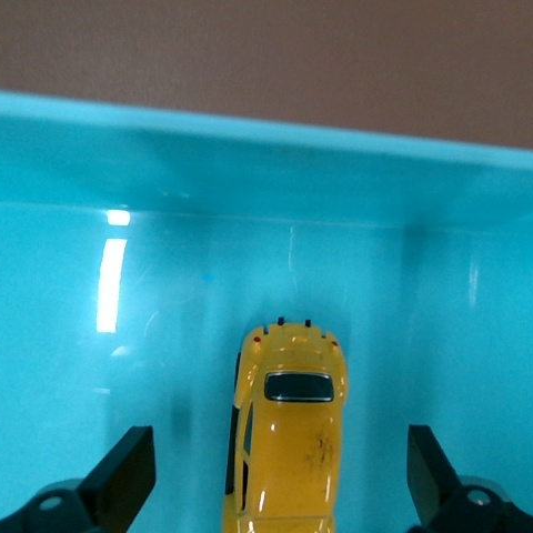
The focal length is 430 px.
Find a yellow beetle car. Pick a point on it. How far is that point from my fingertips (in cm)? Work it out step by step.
Where the fingertips would meet: pixel (281, 434), depth ≈ 16.4 cm
Yellow beetle car: pixel (291, 371), depth ≈ 16.0 cm
Ahead = object depth - fingertip depth = 16.0 - 16.4 = -0.4 cm
Right of the fingertips ≈ 0.4 cm
Down from the fingertips ≈ -2.5 cm
Distance = √(ahead² + right² + down²) = √((-0.4)² + 0.4² + (-2.5)²) = 2.6 cm
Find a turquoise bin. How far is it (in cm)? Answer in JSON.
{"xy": [481, 278], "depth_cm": 20.6}
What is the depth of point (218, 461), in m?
0.188
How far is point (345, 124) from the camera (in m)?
0.193
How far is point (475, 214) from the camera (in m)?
0.165
